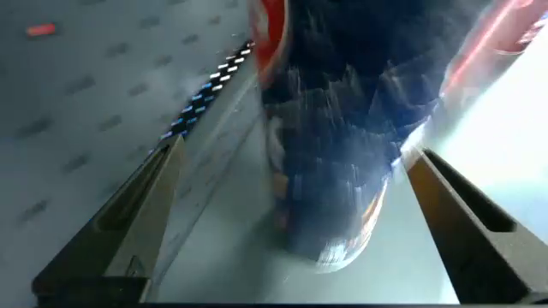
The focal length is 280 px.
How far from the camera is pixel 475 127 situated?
0.252 metres

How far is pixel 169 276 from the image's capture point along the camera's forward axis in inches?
7.64

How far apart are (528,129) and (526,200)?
0.268 ft

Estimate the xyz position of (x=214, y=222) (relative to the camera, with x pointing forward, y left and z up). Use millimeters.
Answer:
(216, 46, -50)

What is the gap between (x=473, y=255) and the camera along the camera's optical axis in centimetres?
8.2

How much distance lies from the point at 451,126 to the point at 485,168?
4.7 centimetres

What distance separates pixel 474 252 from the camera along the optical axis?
81 mm

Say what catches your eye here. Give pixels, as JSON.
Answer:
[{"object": "can", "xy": [334, 145]}]

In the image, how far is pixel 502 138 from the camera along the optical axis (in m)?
0.245

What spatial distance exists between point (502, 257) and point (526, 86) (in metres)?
0.306

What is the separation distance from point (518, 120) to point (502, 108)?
0.017 meters

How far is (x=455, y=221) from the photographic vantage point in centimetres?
8.9

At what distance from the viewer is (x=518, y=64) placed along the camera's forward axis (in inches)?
11.84

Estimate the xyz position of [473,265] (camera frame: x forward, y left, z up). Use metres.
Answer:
(0.081, -0.058, -0.031)

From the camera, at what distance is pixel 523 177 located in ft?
0.725
